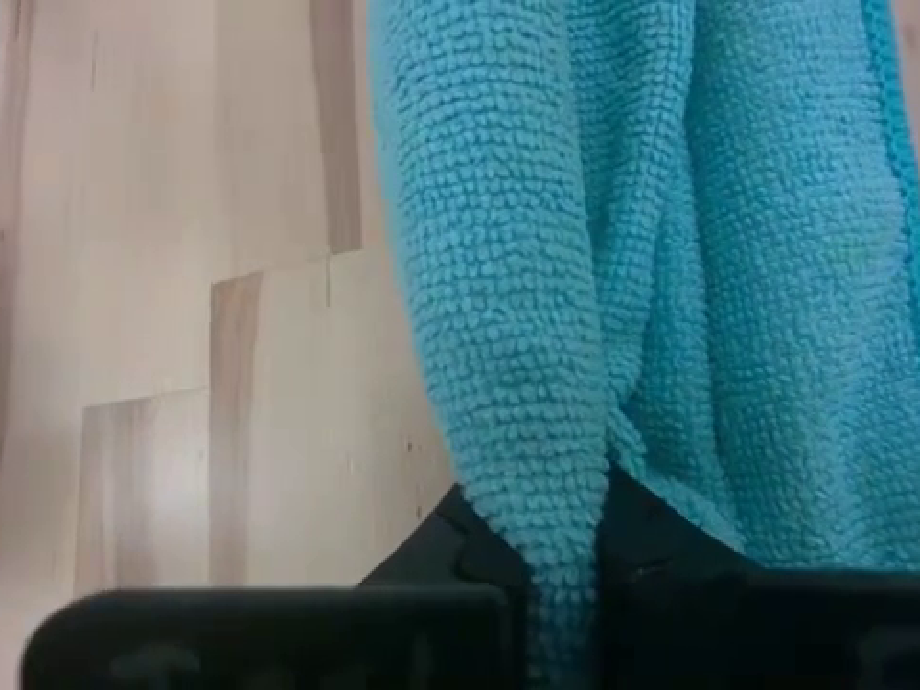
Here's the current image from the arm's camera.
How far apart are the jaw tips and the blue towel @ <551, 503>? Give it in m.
0.034 metres.
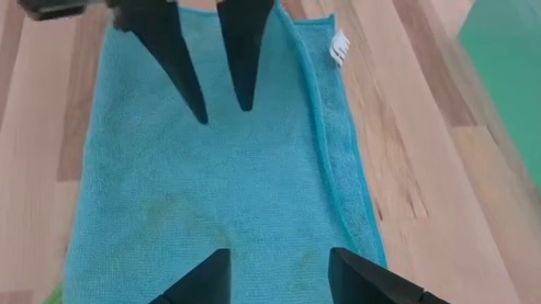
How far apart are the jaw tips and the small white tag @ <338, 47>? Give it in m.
0.273 metres.
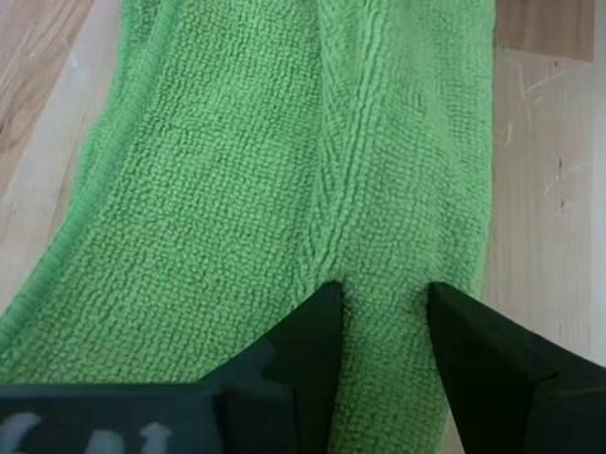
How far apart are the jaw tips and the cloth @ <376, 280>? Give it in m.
0.006 metres.
